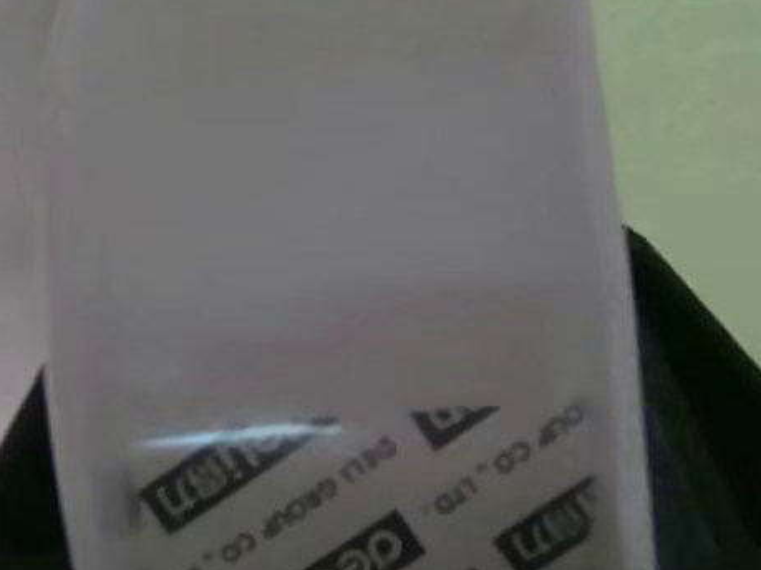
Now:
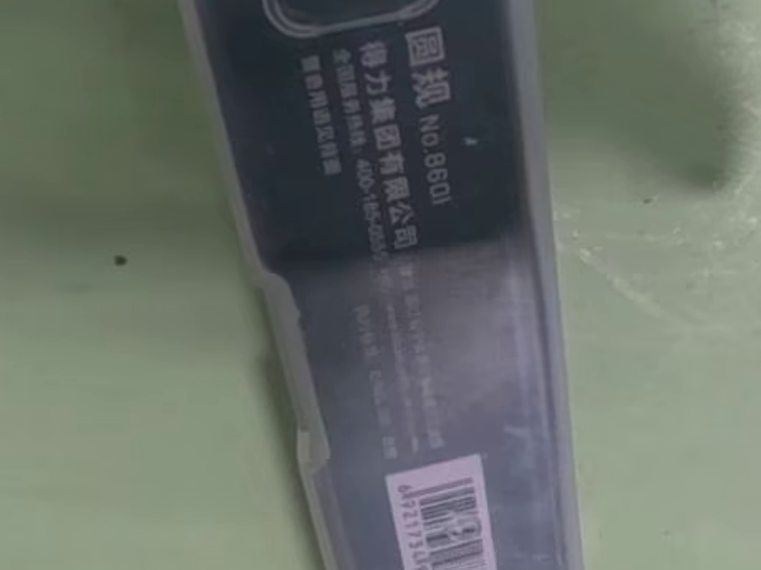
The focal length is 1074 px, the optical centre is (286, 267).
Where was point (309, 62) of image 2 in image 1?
out of view
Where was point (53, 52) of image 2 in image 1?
out of view
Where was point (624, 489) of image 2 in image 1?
out of view
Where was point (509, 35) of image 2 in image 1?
out of view
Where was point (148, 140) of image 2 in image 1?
out of view
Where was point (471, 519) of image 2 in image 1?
out of view
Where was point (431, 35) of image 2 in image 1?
out of view
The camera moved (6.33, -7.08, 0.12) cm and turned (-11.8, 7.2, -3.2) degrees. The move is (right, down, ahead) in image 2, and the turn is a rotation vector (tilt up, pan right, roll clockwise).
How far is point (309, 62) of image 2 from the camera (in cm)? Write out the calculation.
Match in image 1: out of view, so can't triangulate
Estimated depth ≈ 11.2 cm
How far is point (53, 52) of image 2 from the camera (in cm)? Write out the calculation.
Match in image 1: out of view, so can't triangulate
Estimated depth ≈ 12.5 cm
